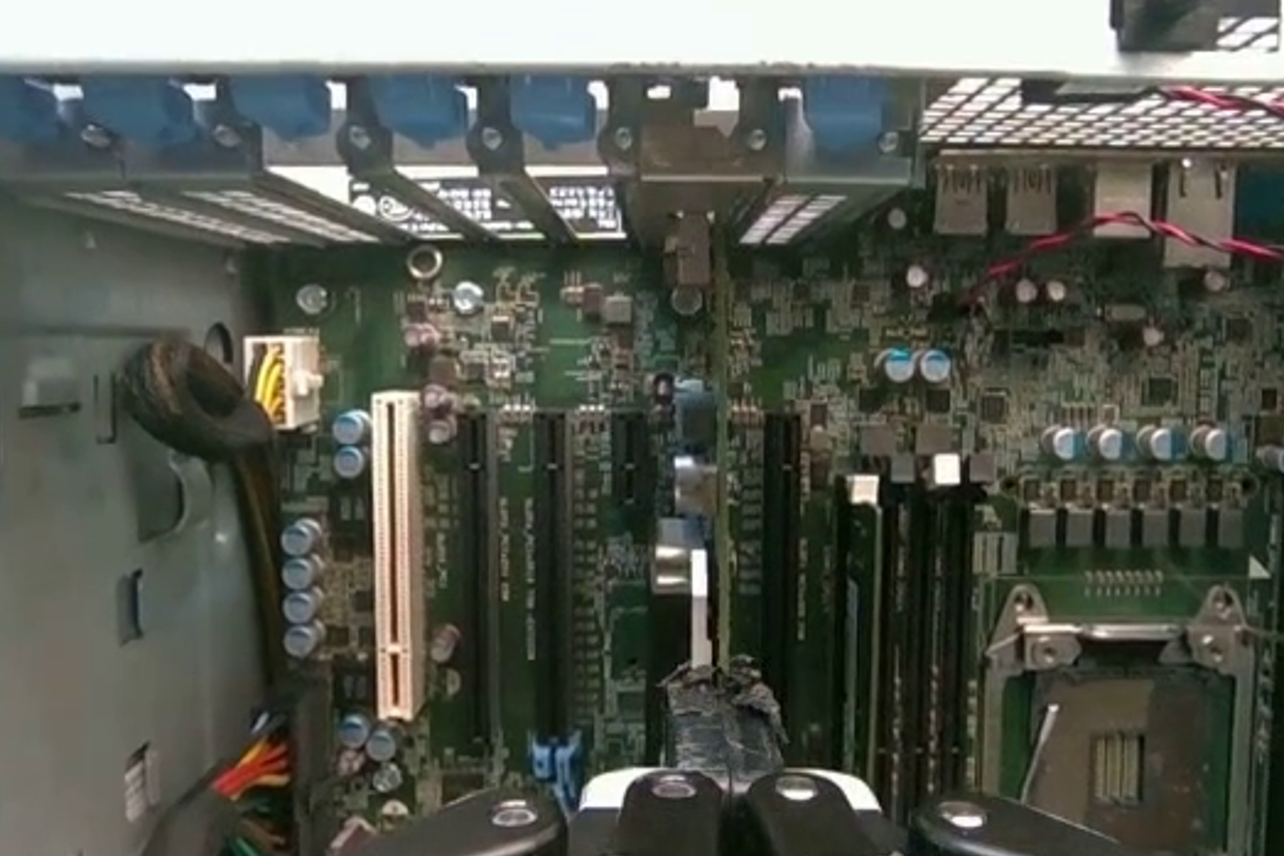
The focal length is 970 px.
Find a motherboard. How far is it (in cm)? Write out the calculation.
Position in the image: (958, 496)
Edges: (284, 465), (1283, 535)
Span in pixels = sqrt((1283 - 284)^2 + (535 - 465)^2) = 1001 px
Real span: about 27.5 cm
Distance = focal length * real span / span in pixels = 970 * 27.5 / 1001 = 26.6 cm
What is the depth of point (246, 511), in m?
0.25
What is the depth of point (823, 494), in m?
0.26
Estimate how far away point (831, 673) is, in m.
0.26
